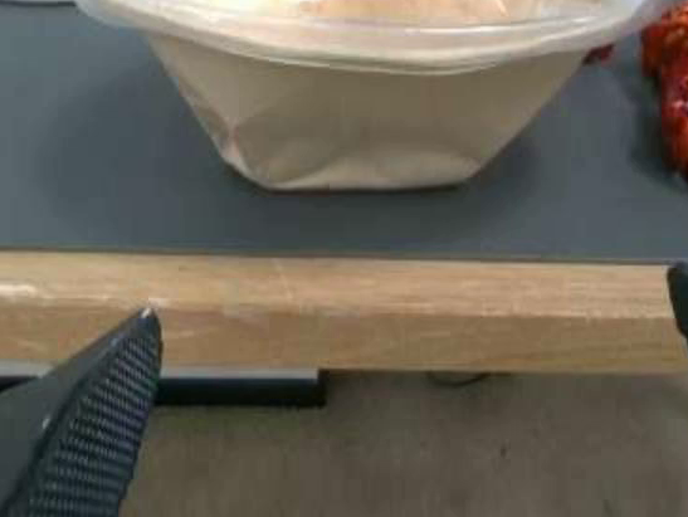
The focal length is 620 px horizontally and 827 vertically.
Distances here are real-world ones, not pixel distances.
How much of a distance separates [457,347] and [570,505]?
0.966 m

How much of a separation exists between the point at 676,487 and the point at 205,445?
2.795ft

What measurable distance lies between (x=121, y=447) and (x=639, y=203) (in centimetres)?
21.8

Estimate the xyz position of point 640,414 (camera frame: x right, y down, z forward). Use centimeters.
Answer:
(58.1, 22.9, 118.0)

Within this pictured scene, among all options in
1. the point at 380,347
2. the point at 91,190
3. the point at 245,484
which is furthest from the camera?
the point at 245,484

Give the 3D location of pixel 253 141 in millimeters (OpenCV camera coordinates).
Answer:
(-32, -32, 222)

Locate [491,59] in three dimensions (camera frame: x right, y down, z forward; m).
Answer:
(0.043, -0.043, 0.176)

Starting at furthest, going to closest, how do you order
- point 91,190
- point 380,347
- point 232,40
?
1. point 91,190
2. point 380,347
3. point 232,40

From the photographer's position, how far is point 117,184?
253mm

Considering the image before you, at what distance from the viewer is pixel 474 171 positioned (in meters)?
0.243

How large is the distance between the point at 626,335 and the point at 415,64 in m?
0.105

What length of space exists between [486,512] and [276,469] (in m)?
0.372

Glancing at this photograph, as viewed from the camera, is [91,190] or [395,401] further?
[395,401]

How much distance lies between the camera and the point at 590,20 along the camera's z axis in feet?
0.615

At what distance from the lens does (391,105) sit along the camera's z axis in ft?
0.671

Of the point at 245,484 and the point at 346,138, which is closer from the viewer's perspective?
the point at 346,138

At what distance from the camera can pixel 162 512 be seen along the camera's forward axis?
1.042 m

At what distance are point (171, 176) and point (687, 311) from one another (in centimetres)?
20.2

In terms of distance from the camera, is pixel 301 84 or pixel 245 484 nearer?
pixel 301 84

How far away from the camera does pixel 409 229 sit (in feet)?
0.773

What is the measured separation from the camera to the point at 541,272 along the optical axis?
0.221m

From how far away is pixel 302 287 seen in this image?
0.216m

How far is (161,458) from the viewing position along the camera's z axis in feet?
3.641
